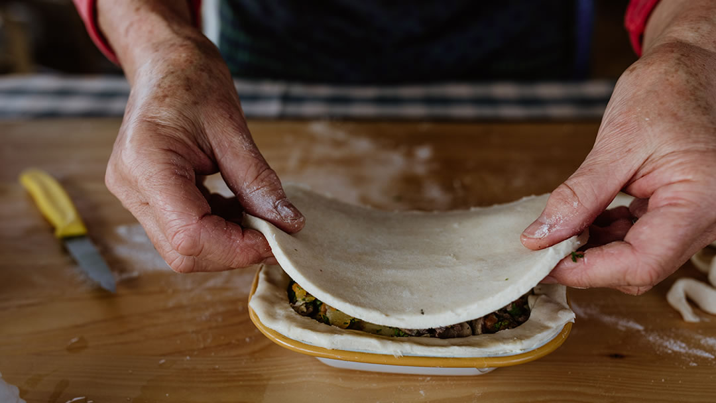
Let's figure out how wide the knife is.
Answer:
Approx. 24 millimetres
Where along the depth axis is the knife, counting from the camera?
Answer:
Approx. 599 millimetres
